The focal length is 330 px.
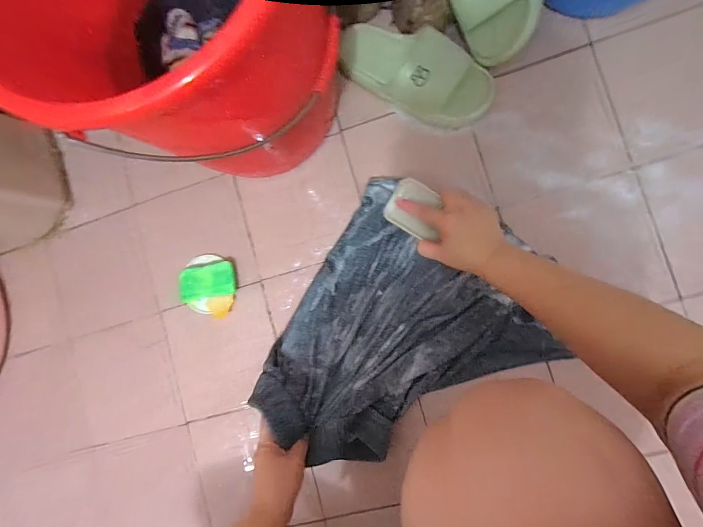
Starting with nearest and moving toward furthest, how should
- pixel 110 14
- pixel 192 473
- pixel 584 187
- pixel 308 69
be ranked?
1. pixel 308 69
2. pixel 110 14
3. pixel 584 187
4. pixel 192 473

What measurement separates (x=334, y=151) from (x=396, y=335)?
0.319 metres

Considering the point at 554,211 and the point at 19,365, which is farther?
the point at 19,365

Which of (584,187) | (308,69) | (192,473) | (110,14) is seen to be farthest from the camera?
(192,473)

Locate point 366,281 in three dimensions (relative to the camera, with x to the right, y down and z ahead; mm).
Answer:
(25, 28, 533)

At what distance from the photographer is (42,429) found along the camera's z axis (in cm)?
62.7

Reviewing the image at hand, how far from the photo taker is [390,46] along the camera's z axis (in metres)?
0.493

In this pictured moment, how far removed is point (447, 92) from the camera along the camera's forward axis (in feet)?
1.622

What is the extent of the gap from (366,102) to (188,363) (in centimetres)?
54.2

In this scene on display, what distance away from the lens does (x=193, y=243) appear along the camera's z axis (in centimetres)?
60.2

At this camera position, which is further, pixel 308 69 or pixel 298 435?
pixel 298 435

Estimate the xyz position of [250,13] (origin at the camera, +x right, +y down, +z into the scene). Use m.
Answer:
(-0.074, -0.185, 0.244)

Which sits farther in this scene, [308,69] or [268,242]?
[268,242]

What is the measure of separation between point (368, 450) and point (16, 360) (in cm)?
68.6

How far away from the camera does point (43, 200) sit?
2.094ft

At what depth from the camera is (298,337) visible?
53.4cm

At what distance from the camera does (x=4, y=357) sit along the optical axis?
2.106 ft

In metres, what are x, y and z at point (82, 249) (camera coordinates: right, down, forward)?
(-0.500, -0.026, 0.622)

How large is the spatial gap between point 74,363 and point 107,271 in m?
0.183

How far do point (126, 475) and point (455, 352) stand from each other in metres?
0.615

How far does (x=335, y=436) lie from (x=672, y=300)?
51.8 centimetres

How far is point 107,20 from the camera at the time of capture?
1.380 feet

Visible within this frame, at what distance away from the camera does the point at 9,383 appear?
0.641 metres
